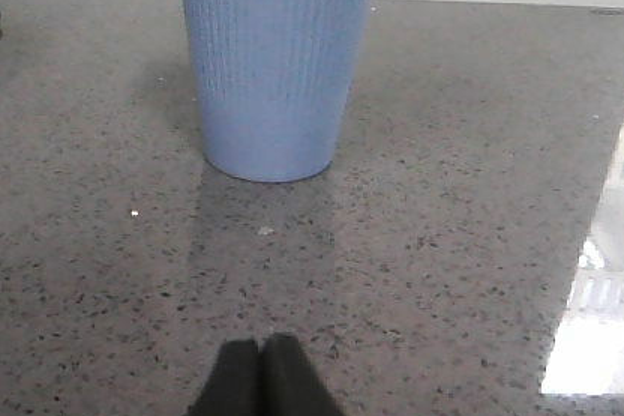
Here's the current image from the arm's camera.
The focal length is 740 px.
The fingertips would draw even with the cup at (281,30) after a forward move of 0.165 meters.
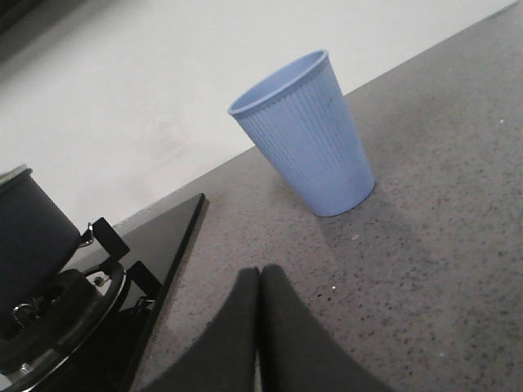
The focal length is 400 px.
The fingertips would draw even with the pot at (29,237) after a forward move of 0.203 meters.
